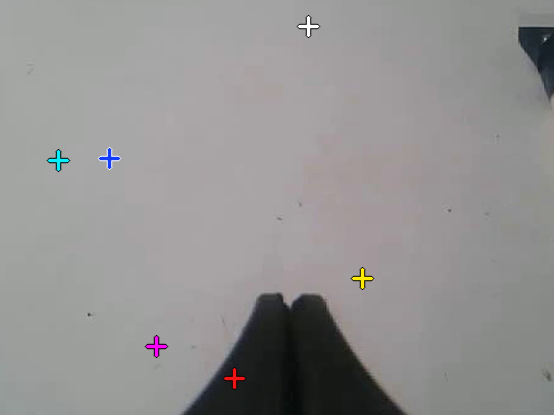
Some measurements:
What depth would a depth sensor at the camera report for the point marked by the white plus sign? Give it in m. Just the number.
0.484
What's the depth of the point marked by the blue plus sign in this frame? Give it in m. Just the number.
0.391
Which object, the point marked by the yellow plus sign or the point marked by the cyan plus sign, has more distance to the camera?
point marked by the cyan plus sign
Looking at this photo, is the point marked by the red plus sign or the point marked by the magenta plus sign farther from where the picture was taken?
point marked by the magenta plus sign
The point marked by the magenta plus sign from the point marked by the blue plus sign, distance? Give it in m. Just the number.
0.146
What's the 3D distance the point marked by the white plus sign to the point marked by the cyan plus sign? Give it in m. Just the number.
0.221
